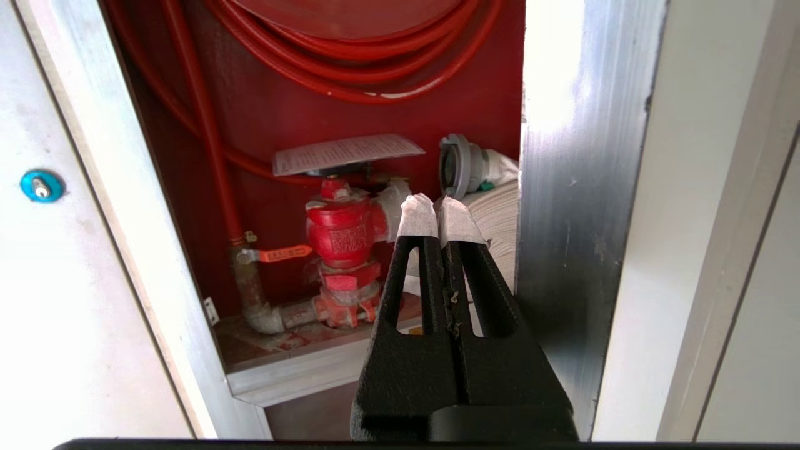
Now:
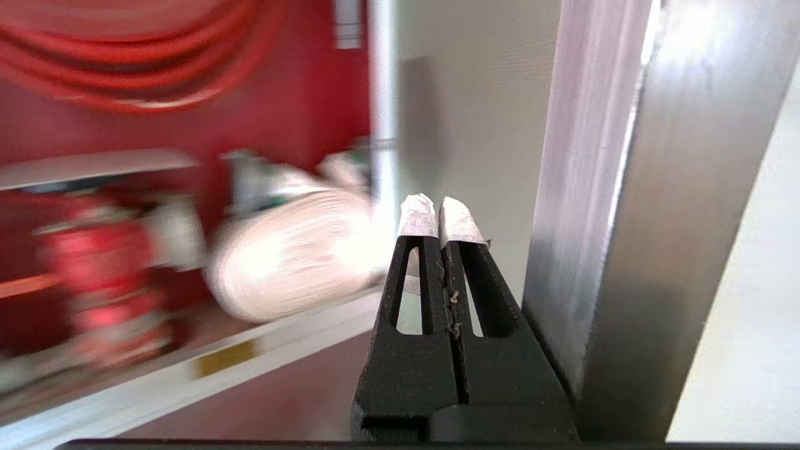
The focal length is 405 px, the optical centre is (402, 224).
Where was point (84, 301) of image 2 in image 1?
[328, 268]
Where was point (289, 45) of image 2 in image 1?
[501, 27]
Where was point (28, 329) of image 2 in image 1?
[283, 286]
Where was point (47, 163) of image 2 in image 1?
[305, 150]
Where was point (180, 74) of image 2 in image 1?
[412, 65]
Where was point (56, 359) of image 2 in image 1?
[304, 313]
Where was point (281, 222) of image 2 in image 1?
[489, 207]
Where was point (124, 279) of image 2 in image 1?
[359, 252]
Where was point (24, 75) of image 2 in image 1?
[300, 77]
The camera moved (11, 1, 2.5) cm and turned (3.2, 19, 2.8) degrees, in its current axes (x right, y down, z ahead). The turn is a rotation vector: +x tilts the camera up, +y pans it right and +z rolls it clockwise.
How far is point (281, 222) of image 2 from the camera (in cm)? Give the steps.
In image 1: (489, 207)
Lens distortion: small
Corrected for the turn = (489, 207) rotated by (-3.2, -19, -2.8) degrees = (353, 229)
Disparity in x = 353 - 281 = 72 px
Pixels from centre = 353 - 402 = -49 px
Depth = (focal length · move right - pixels from centre · move ahead) / disparity = (405 · 11 - (-49) · 2.5) / 72 = (4455 - (-122.5)) / 72 = 4577.5 / 72 = 63.6 cm
